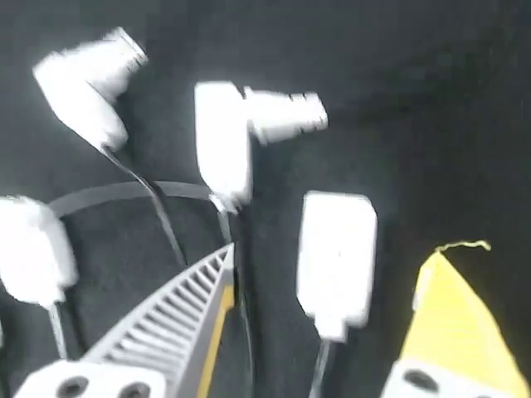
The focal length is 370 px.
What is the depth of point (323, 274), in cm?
16.6
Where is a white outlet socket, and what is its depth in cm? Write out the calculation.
Position in the image: (336, 249)
Opposite edges: (329, 341), (341, 193)
Apparent span = √((341 − 329)² + (341 − 193)²) = 148 px
True span ≈ 6.7 cm
Depth = focal length × true span / apparent span = 370 × 6.7 / 148 = 16.8 cm
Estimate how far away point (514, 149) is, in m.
0.180
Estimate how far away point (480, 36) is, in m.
0.202
